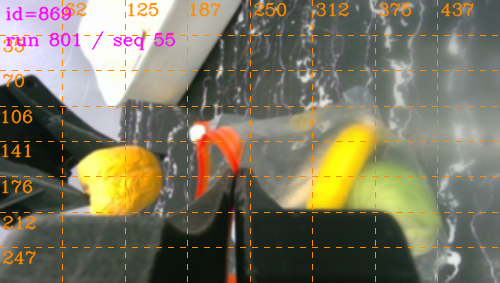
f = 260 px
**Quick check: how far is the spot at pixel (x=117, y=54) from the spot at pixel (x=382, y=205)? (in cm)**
roughly 65.6 centimetres

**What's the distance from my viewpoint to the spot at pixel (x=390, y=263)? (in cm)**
Somewhere near 3.1 centimetres.

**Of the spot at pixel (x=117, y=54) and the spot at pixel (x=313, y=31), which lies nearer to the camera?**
Closer: the spot at pixel (x=313, y=31)

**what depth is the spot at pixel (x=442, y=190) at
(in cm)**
28.2 centimetres, roughly.

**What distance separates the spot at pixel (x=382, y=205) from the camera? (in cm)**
Estimated at 24.4 centimetres.

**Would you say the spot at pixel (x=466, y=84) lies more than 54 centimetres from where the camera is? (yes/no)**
No

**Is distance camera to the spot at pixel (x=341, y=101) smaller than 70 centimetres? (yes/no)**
Yes

